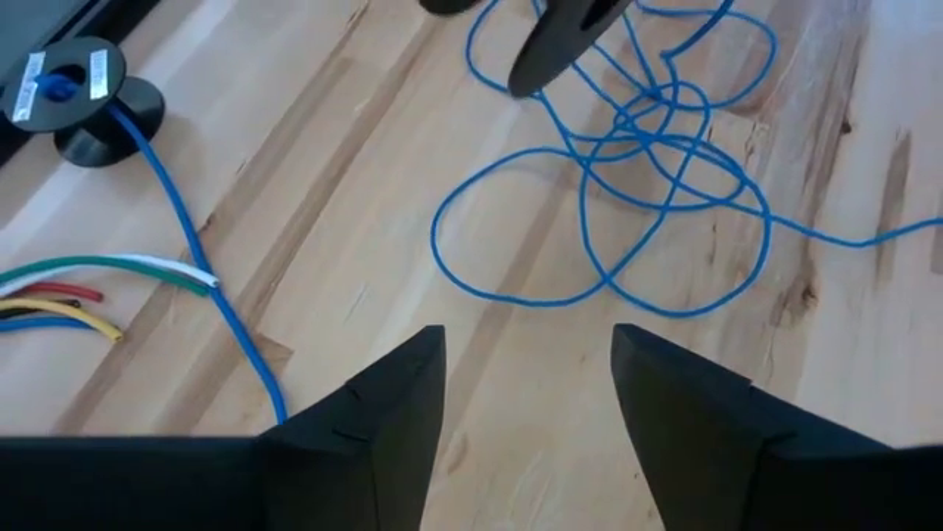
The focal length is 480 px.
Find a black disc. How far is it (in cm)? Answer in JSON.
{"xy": [545, 53], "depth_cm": 9.4}
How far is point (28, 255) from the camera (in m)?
0.260
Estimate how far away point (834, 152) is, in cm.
25.7
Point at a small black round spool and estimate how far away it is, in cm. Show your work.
Position in the image: (96, 145)
Edge pixels: (53, 132), (125, 60)
Span in the image = √((125 − 53)² + (132 − 60)²) = 102 px
True span ≈ 5.4 cm
Distance = focal length × true span ÷ span in the image = 480 × 5.4 ÷ 102 = 25.4 cm
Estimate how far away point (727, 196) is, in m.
0.250
